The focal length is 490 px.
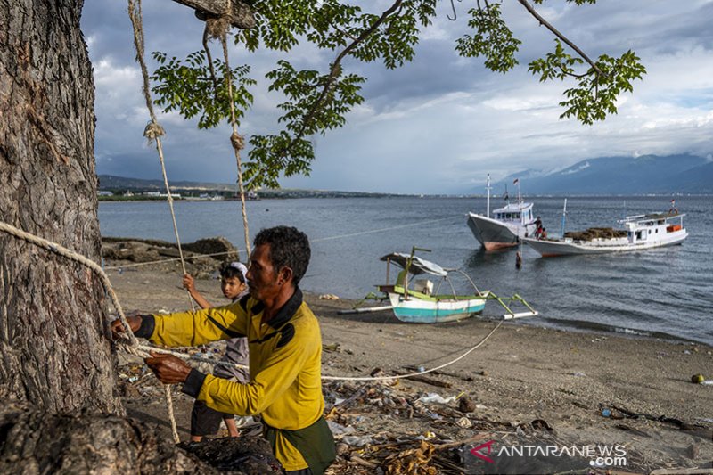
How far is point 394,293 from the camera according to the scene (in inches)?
599

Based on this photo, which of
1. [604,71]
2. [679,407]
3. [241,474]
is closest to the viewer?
[241,474]

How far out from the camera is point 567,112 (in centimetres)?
643

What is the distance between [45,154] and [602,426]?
678 cm

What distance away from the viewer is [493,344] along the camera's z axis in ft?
44.8

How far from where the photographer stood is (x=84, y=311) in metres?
2.34

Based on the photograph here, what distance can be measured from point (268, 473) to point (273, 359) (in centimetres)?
52

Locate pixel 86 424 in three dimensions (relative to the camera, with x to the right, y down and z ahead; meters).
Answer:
(-0.99, 0.69, 1.81)

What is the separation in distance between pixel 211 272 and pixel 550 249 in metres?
23.6

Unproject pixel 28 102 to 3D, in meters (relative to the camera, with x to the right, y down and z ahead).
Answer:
(-1.43, -0.59, 2.14)

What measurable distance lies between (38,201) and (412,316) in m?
14.2

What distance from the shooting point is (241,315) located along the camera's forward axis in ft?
10.2

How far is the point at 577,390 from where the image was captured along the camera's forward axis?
8.88 m

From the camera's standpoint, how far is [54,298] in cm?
222

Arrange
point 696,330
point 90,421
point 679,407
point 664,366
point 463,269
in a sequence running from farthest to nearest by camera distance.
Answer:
point 463,269 > point 696,330 > point 664,366 > point 679,407 > point 90,421

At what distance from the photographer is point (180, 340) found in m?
2.99

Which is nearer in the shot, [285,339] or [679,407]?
[285,339]

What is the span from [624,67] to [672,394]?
265 inches

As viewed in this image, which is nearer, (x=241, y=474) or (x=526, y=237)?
(x=241, y=474)

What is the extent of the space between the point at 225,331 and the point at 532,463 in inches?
102

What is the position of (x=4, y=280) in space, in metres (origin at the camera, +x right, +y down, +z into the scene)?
(-1.48, 0.18, 2.08)

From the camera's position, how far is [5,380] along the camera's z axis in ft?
6.77

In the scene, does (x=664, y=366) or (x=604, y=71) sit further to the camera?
(x=664, y=366)
